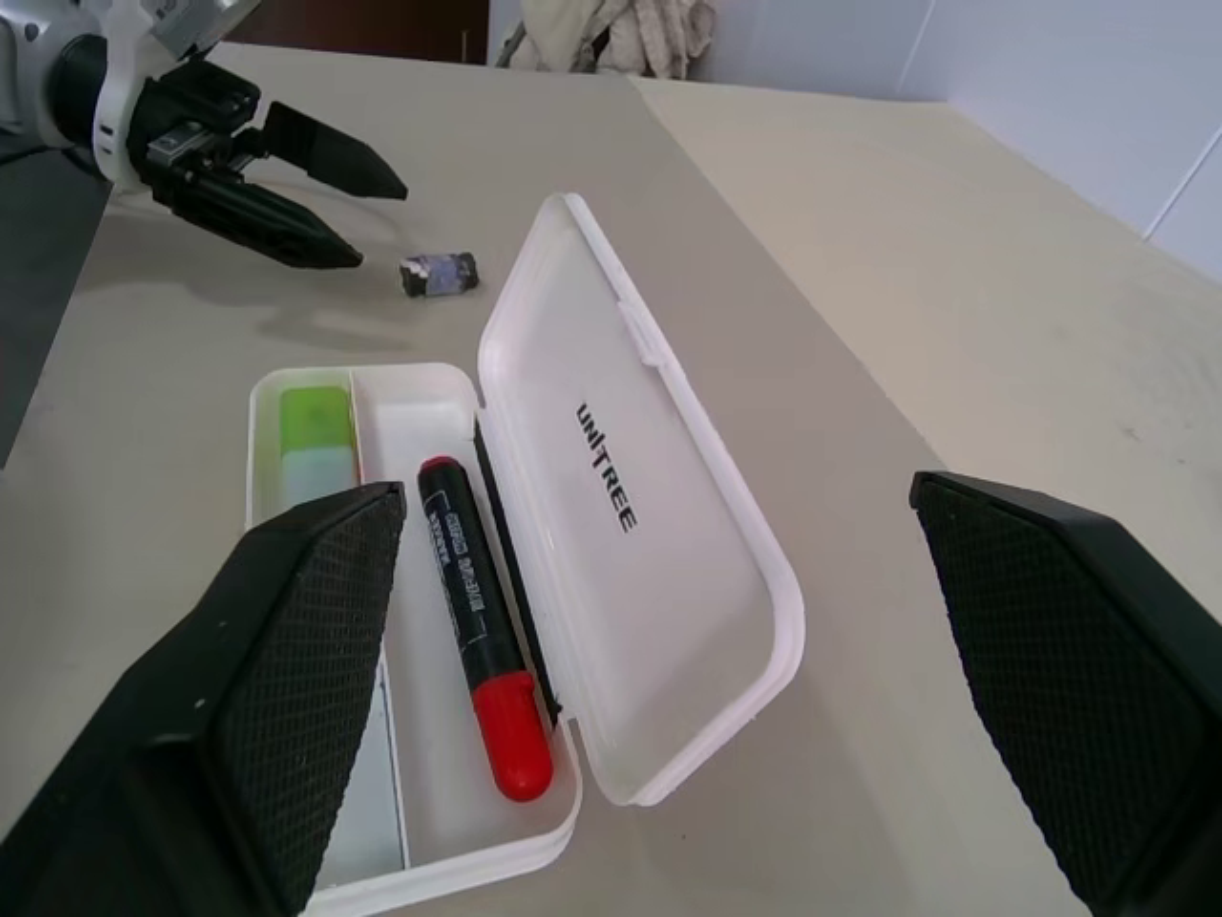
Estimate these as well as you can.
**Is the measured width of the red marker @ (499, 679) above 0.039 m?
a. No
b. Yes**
a

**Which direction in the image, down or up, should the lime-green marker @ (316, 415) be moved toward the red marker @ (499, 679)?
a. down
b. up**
a

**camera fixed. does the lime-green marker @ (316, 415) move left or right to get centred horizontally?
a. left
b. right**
b

